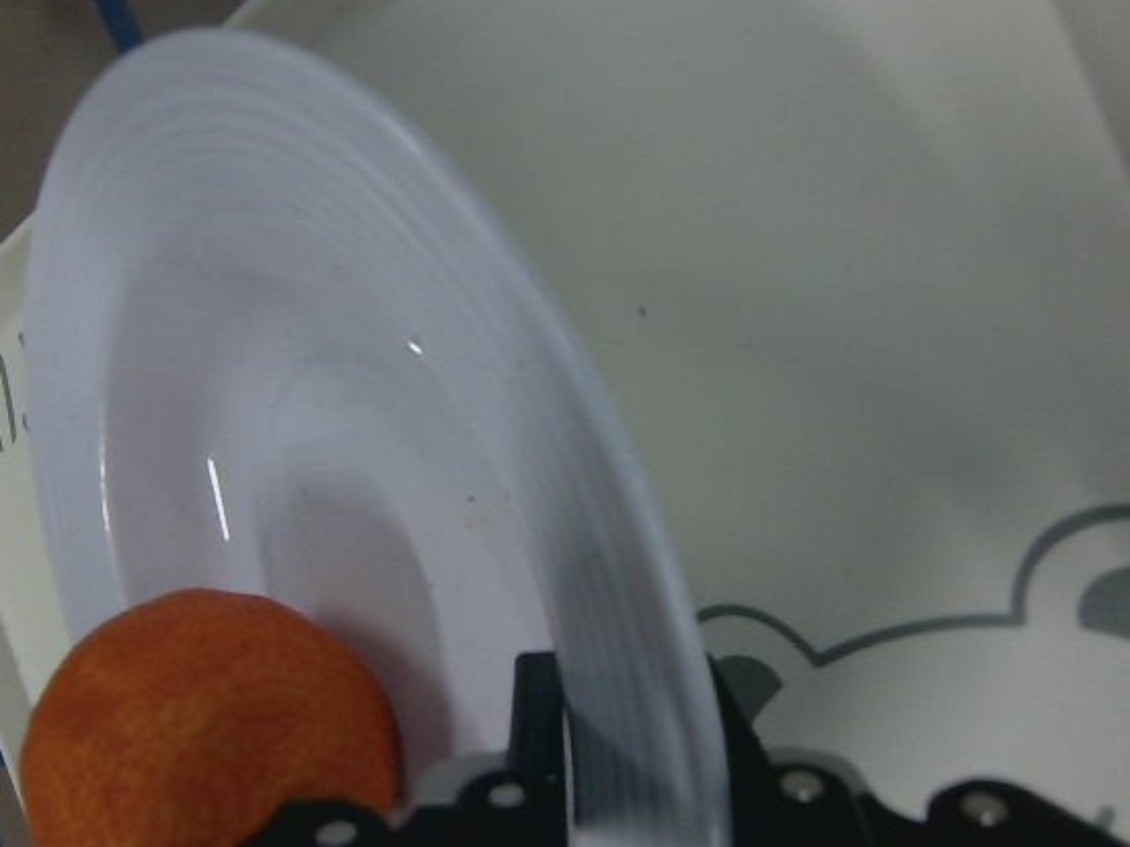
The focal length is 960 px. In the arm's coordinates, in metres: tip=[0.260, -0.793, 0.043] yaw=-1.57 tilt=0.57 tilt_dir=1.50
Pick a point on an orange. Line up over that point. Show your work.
Orange: at (206, 708)
Where the gripper would land: (698, 649)
Error right in the image: about -0.061 m
Error up in the image: about 0.001 m
Image right, in the arm's axes = (cos(yaw), sin(yaw)) = (cos(-1.57), sin(-1.57)) = (0.001, -1.000)
Image up, in the arm's axes = (-sin(yaw), cos(yaw)) = (1.000, 0.001)
Move = error right * image right + error up * image up = -0.061 * (0.001, -1.000) + 0.001 * (1.000, 0.001) = (0.001, 0.061) m
Target = tip + move = (0.260, -0.793) + (0.001, 0.061) = (0.261, -0.732) m
Length of the move = sqrt(0.001^2 + 0.061^2) = 0.061 m
Already lined up (within 0.02 m)? 0.061 >= 0.02, so no
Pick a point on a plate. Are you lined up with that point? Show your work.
Plate: at (317, 397)
Where the gripper would land: (698, 649)
Error right in the image: about -0.066 m
Error up in the image: about 0.051 m
Image right, in the arm's axes = (cos(yaw), sin(yaw)) = (cos(-1.57), sin(-1.57)) = (0.001, -1.000)
Image up, in the arm's axes = (-sin(yaw), cos(yaw)) = (1.000, 0.001)
Move = error right * image right + error up * image up = -0.066 * (0.001, -1.000) + 0.051 * (1.000, 0.001) = (0.051, 0.066) m
Target = tip + move = (0.260, -0.793) + (0.051, 0.066) = (0.311, -0.727) m
Length of the move = sqrt(0.051^2 + 0.066^2) = 0.083 m
Lined up (within 0.02 m)? 0.083 >= 0.02, so no
